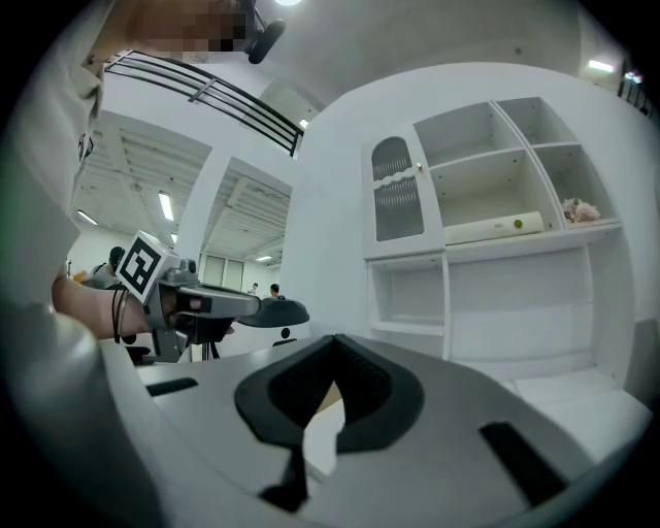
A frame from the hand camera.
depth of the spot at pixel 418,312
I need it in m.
approximately 0.635 metres
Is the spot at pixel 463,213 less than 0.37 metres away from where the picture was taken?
no
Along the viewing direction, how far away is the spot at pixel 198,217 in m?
approximately 1.017 metres
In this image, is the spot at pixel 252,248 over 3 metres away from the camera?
yes
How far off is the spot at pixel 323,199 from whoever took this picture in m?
approximately 1.277 metres
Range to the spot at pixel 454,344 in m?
approximately 0.505 metres
